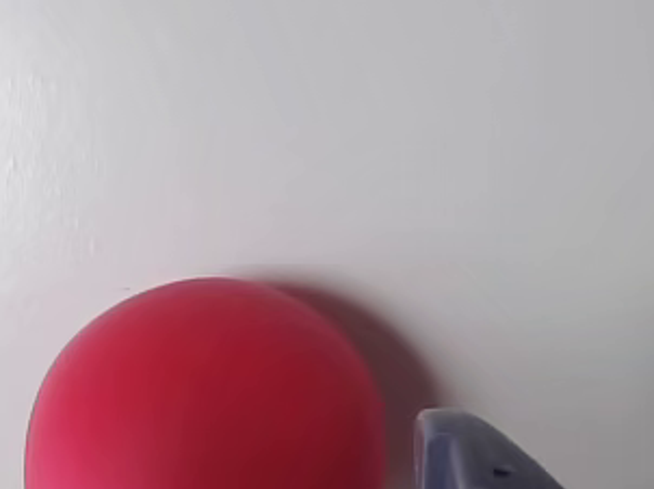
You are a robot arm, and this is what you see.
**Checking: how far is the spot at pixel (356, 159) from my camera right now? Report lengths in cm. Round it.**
The camera is 23 cm from the spot at pixel (356, 159).

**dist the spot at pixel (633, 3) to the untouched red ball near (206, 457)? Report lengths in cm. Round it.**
13 cm

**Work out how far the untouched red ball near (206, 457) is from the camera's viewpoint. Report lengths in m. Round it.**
The untouched red ball near (206, 457) sits about 0.18 m away.

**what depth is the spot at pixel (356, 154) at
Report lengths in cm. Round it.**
The camera is 23 cm from the spot at pixel (356, 154).

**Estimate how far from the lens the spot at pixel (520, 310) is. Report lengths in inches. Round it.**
About 9 in.

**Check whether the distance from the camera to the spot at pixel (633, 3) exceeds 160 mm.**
Yes.

